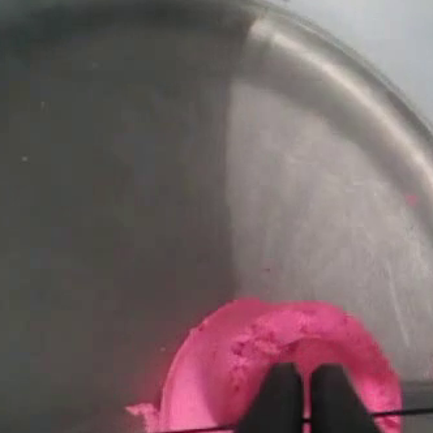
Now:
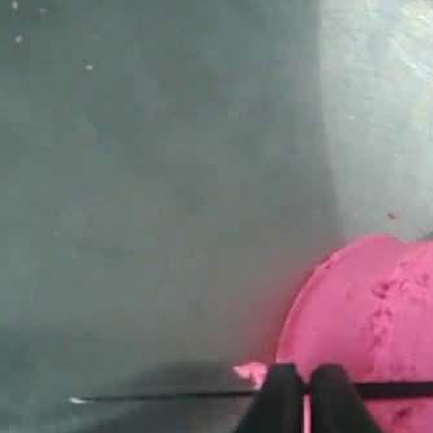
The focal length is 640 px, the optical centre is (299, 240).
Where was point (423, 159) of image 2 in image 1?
[293, 229]
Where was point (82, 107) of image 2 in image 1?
[20, 193]
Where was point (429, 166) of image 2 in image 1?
[298, 234]
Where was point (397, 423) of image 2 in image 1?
hidden
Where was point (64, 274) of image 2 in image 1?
[2, 319]
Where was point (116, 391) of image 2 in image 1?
[41, 408]
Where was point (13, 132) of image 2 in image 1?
out of view
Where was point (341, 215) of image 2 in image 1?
[225, 273]
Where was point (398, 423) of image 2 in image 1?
hidden
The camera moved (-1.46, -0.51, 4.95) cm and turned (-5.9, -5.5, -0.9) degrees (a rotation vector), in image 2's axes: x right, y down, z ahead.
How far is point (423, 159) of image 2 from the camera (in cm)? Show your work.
Same point in image 1: (293, 229)
Lens distortion: small
Corrected for the turn = (293, 229) rotated by (5.9, 5.5, 0.9) degrees = (356, 163)
Shift in x = 356 − 423 = -67 px
Pixels from centre = 356 − 299 = 57 px
Depth = (focal length × move right − pixels from centre × move ahead) / shift = (640 × (-1.46) − 57 × 4.95) / (-67) = (-934.4 − 282.15) / (-67) = -1216.55 / (-67) = 18.2 cm
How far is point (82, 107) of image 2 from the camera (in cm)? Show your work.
Same point in image 1: (20, 193)
Lens distortion: small
Corrected for the turn = (20, 193) rotated by (5.9, 5.5, 0.9) degrees = (89, 125)
Shift in y = 125 − 107 = 18 px
Pixels from centre = 125 − 240 = -115 px
Depth = (focal length × move down − pixels from centre × move ahead) / shift = (640 × (-0.51) − (-115) × 4.95) / 18 = (-326.4 − (-569.25)) / 18 = 242.85 / 18 = 13.5 cm
